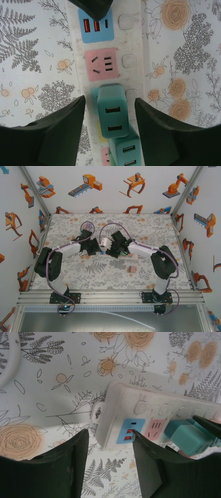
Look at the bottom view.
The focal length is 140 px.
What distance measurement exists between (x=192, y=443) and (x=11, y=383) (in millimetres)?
199

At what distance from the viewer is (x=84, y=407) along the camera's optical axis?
152mm

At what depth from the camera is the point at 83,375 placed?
0.442 ft

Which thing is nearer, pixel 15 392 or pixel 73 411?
pixel 15 392

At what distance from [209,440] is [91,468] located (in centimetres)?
16.4

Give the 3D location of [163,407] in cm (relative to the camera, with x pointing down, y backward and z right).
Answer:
(-1.0, -16.9, 6.8)

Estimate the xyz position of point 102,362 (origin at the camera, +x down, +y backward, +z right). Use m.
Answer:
(-0.054, -0.138, -0.007)

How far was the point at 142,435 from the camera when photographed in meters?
0.117

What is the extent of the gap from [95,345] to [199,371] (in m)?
0.191

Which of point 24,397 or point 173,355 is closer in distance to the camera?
point 24,397

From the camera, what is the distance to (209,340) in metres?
0.201

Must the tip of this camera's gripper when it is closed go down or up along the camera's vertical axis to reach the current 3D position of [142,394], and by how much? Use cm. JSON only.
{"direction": "up", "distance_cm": 4.1}

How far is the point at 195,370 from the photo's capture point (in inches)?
8.64

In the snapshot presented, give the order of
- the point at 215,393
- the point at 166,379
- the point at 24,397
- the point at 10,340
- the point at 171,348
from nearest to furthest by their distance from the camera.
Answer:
1. the point at 10,340
2. the point at 24,397
3. the point at 171,348
4. the point at 166,379
5. the point at 215,393

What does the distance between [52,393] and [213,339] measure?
246 millimetres

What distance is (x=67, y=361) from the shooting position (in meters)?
0.122

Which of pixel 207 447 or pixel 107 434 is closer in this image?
pixel 107 434

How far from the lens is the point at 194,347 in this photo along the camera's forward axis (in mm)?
193

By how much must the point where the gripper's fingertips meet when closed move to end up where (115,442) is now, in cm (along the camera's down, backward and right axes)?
(1.2, -0.7, 0.6)

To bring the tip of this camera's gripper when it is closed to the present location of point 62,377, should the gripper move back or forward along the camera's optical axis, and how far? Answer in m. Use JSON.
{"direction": "back", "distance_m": 0.023}

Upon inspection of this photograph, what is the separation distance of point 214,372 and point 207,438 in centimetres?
15.2

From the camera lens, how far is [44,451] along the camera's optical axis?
153 millimetres

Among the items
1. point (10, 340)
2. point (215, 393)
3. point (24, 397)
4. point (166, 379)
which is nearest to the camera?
point (10, 340)

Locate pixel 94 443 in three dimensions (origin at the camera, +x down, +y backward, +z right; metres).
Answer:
(0.038, -0.184, -0.020)

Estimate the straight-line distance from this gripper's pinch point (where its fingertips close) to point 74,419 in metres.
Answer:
0.043

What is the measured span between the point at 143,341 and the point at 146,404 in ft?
0.231

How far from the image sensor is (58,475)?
6.8 cm
